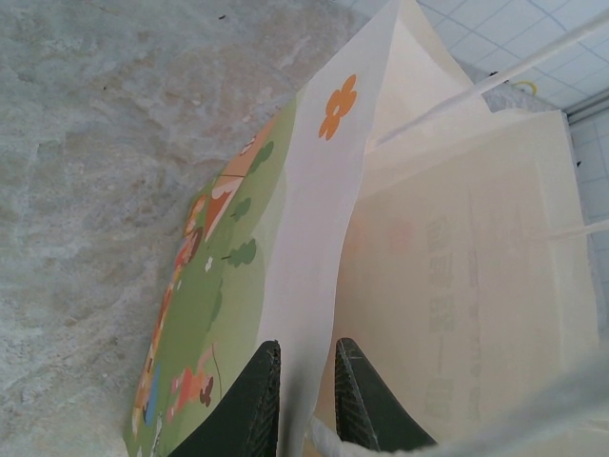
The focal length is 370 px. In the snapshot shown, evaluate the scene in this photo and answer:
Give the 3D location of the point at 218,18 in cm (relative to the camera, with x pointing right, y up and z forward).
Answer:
(-9.5, 23.6, 41.2)

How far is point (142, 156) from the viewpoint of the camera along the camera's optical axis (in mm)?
339

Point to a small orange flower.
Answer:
(336,105)

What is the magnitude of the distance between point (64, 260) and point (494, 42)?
2.270ft

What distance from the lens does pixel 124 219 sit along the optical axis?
12.57 inches

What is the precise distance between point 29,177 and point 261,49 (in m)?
0.274

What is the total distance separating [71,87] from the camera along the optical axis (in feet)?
1.058

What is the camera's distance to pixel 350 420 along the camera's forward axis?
7.3 cm

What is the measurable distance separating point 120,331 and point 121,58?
0.822ft

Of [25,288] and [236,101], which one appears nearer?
[25,288]

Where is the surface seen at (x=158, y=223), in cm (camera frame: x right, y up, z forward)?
(-13.0, 0.6, 33.2)

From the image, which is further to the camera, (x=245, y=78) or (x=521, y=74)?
(x=521, y=74)

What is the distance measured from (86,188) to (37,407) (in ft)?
0.553

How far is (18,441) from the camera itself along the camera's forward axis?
255mm

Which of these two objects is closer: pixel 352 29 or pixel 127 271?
pixel 127 271

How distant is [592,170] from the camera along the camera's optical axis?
77.7 centimetres

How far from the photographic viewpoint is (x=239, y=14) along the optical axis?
427 mm

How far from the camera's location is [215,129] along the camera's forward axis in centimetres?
38.0
